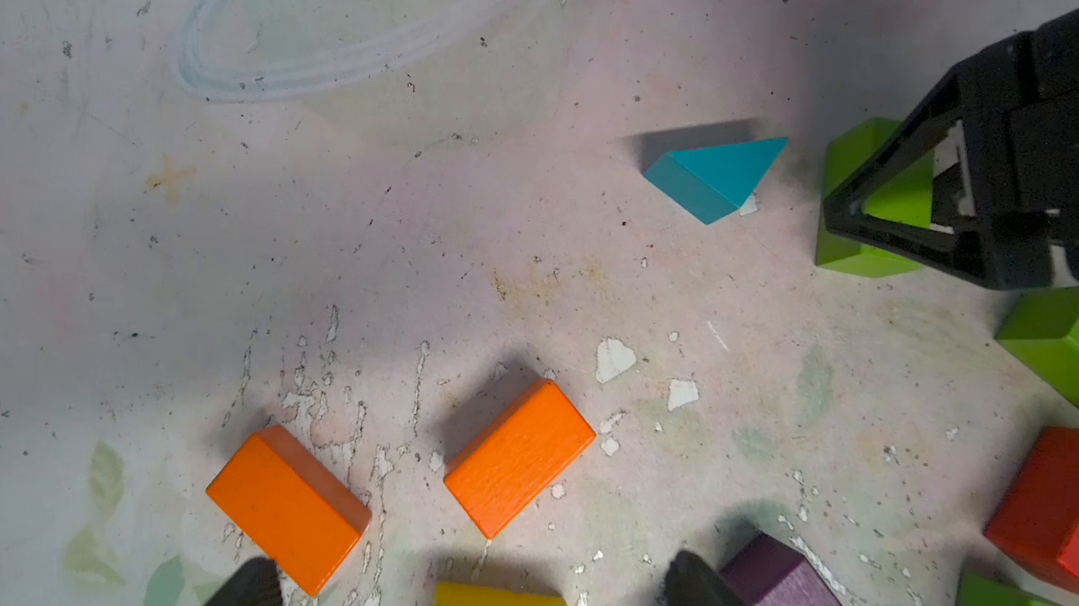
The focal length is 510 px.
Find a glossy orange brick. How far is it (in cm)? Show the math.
Location: (273, 488)
Edges: (236, 453), (344, 558)
Span in the image = sqrt((344 - 236)**2 + (558 - 453)**2) = 151 px
Real span ~ 5.8 cm
Depth = focal length * real span / span in the image = 510 * 5.8 / 151 = 19.6 cm
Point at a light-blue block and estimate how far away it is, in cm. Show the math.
Location: (710, 181)
Edges: (714, 147), (723, 216)
Span in the image = sqrt((723 - 714)**2 + (216 - 147)**2) = 70 px
Real span ~ 2.9 cm
Depth = focal length * real span / span in the image = 510 * 2.9 / 70 = 21.1 cm
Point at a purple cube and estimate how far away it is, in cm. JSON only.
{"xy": [770, 576], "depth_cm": 20.6}
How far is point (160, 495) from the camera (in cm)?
22.8
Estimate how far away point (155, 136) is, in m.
0.249
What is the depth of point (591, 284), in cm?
24.3
